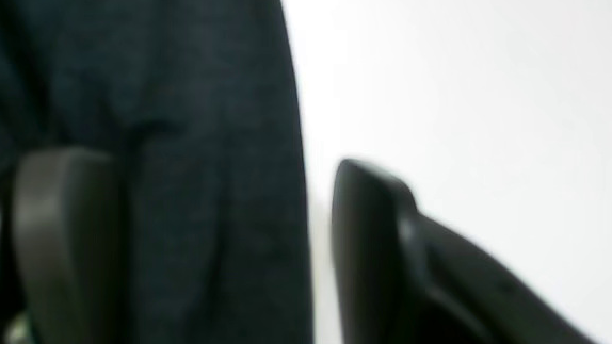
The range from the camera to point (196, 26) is 0.12 meters.
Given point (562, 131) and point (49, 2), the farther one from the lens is point (562, 131).
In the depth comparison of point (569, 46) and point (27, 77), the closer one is point (27, 77).
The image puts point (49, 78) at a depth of 0.11 meters.
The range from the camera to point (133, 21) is 0.11 meters.
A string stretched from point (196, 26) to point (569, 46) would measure 0.08 meters.
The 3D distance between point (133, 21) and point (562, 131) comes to 0.09 meters.
